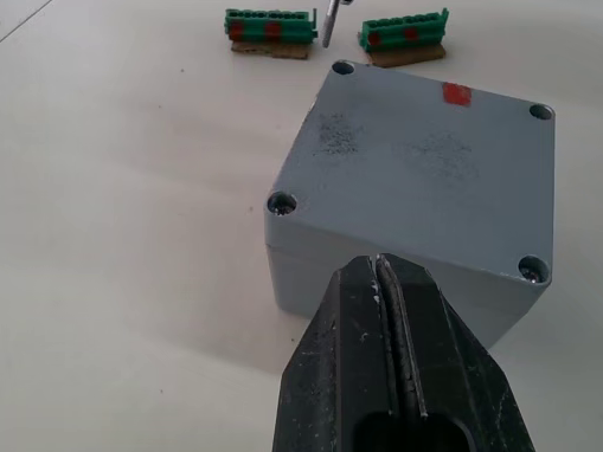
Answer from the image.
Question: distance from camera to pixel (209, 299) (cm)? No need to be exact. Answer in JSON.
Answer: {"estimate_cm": 16}

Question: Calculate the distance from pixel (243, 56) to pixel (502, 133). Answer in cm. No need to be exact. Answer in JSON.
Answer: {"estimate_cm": 15}

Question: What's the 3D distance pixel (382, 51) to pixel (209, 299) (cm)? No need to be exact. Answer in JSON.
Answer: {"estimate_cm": 16}

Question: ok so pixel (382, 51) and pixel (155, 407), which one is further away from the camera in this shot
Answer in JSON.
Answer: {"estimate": "pixel (382, 51)"}

